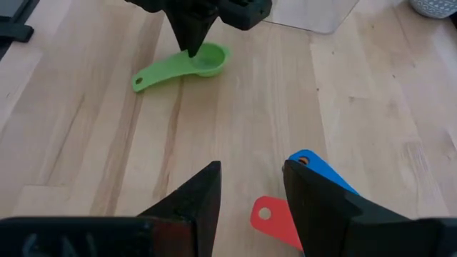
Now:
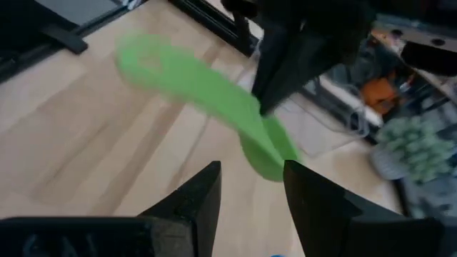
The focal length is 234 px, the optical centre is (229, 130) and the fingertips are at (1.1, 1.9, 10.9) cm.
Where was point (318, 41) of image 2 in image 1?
out of view
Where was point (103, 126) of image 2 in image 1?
[82, 98]
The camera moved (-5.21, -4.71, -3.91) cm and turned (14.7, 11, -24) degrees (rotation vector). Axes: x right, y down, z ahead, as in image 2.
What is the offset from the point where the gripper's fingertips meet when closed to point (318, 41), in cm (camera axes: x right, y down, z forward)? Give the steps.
Match in image 1: out of view, so can't triangulate
Estimated depth ≈ 14.2 cm
Right of the camera = (x − centre x) × depth ÷ focal length = (318 − 229) × 14.2 ÷ 234 = 5.4 cm
Down from the camera = (y − centre y) × depth ÷ focal length = (41 − 130) × 14.2 ÷ 234 = -5.4 cm
From the fingertips = (right, down, depth) − fingertips = (5.4, -5.4, 14.2) − (1.1, 1.9, 10.9) = (4.3, -7.3, 3.3) cm
Between the fingers? no
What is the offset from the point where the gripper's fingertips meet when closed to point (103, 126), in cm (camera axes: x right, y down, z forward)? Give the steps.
Match in image 1: (82, 98)
Lens distortion: small
With the camera's turn undone = (82, 98) rotated by (-14.7, -11, 24) degrees = (36, 83)
Shift in x = 36 − 103 = -67 px
Pixels from centre = 36 − 229 = -193 px
Depth = (focal length × move right − pixels from centre × move ahead) ÷ shift = (234 × (-5.21) − (-193) × (-3.91)) ÷ (-67) = (-1219.14 − 754.63) ÷ (-67) = -1973.77 ÷ (-67) = 29.5 cm
Right of the camera ≈ -16.0 cm
Down from the camera ≈ -0.6 cm
From the fingertips = (right, down, depth) − fingertips = (-16.0, -0.6, 29.5) − (1.1, 1.9, 10.9) = (-17.1, -2.5, 18.6) cm
Between the fingers? no
